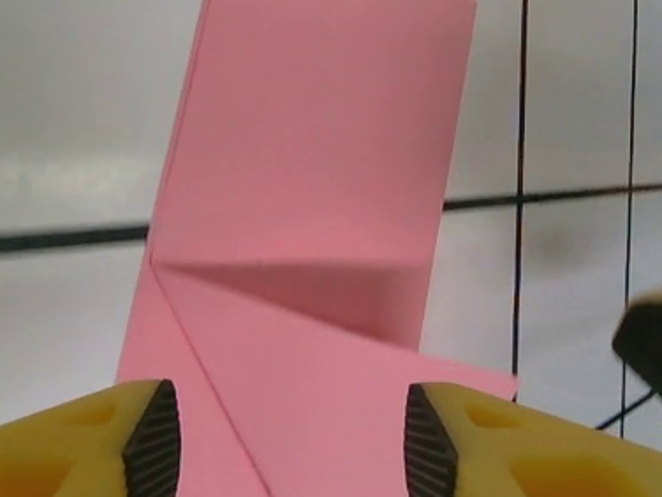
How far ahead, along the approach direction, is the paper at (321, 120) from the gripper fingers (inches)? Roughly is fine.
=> ~3 inches.
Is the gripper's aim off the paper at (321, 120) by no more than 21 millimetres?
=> Yes.
